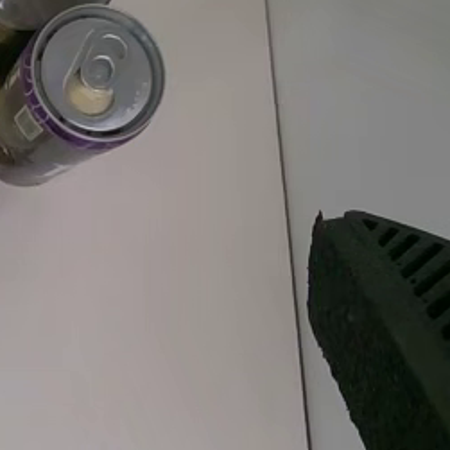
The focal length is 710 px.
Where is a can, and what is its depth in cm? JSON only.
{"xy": [81, 92], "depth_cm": 27.3}
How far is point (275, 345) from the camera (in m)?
0.45
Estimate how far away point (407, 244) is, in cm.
10.1
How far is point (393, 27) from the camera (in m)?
0.38
